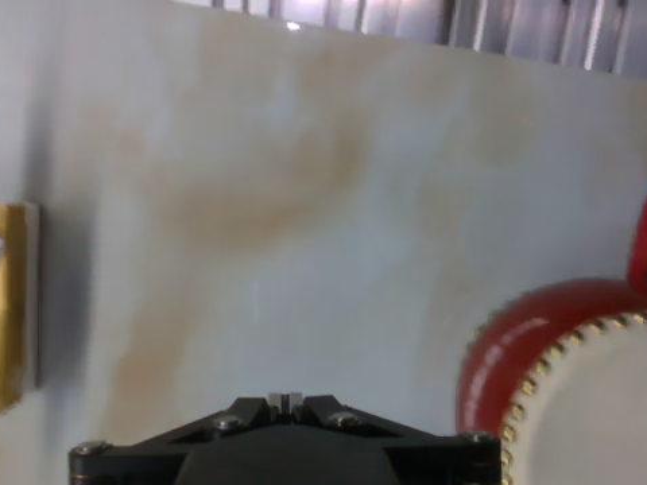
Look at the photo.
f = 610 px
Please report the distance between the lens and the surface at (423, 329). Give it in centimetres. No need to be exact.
43

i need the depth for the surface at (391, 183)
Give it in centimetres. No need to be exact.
43

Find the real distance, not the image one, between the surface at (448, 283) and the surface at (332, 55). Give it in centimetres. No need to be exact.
18

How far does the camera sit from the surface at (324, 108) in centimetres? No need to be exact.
42

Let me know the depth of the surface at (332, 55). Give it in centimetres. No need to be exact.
42

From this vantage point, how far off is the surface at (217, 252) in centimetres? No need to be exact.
42

